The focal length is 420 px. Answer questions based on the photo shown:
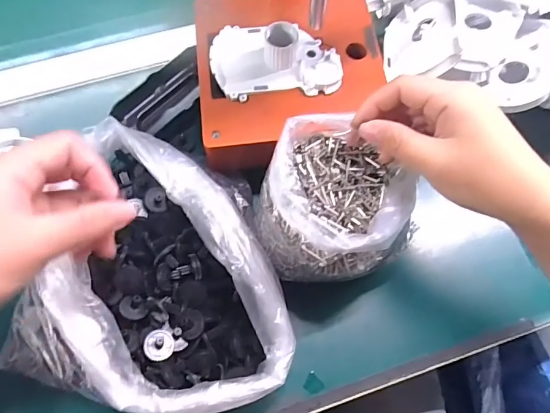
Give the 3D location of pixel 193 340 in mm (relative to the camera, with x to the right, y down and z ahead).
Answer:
(-57, 93, 297)

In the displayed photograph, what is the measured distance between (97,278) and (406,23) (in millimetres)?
330

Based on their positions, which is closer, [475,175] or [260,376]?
[475,175]

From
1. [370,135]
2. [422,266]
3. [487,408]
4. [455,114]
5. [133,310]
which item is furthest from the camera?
[487,408]

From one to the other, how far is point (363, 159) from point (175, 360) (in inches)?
7.62

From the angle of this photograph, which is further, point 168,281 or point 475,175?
point 168,281

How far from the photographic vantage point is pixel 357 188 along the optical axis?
11.45 inches

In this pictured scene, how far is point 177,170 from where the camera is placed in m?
0.310

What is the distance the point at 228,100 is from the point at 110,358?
0.662ft

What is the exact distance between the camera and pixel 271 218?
0.280 metres

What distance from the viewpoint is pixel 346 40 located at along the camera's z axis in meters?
0.353

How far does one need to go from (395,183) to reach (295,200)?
72 millimetres

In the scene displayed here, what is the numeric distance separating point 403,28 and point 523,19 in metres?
0.100

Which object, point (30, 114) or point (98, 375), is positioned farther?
point (30, 114)

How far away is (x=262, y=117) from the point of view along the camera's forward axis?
33.6 cm

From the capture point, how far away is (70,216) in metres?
0.207

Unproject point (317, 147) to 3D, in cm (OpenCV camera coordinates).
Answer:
(3.2, -4.3, 31.2)

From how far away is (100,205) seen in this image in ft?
0.723

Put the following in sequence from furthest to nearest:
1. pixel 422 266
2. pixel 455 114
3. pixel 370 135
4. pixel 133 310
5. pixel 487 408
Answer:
pixel 487 408
pixel 422 266
pixel 133 310
pixel 370 135
pixel 455 114

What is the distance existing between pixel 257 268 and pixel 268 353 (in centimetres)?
6.0

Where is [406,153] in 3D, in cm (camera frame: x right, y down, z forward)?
(7.8, -3.2, 25.3)

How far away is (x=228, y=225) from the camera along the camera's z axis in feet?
0.962

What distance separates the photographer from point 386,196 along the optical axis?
0.280 metres
